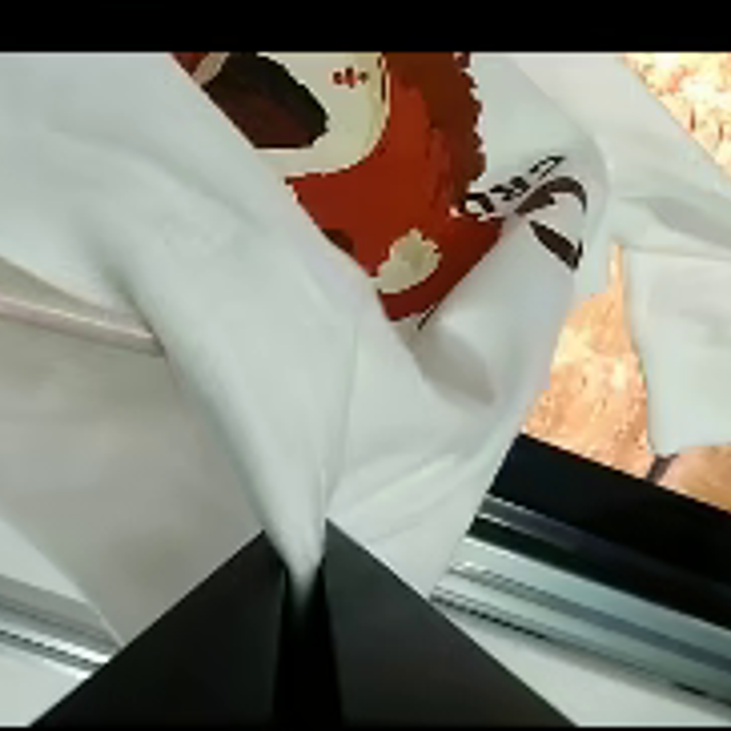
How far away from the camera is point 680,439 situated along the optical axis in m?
0.424

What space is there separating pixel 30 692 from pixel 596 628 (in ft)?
1.031

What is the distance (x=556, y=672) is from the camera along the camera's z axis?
49.4 centimetres

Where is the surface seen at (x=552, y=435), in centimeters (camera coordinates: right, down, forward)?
(9.2, 3.5, 45.9)

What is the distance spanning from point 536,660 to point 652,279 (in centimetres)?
21.7

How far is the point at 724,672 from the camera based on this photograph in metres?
0.499

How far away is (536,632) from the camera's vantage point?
493 mm

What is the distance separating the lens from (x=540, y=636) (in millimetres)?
493

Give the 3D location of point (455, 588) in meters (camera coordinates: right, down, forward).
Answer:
(0.048, 0.119, 0.486)

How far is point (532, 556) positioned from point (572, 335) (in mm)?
121

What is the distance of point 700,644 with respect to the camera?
496 millimetres

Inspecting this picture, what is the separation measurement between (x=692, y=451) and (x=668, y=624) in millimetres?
100

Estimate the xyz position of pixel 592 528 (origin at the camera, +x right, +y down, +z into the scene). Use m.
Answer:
(0.117, 0.084, 0.480)

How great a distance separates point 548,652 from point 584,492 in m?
0.093

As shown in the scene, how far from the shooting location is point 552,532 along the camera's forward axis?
18.90 inches

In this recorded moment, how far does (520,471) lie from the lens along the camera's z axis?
1.538 feet

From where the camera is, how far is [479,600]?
48.9 centimetres

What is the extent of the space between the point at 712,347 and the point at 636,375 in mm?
45
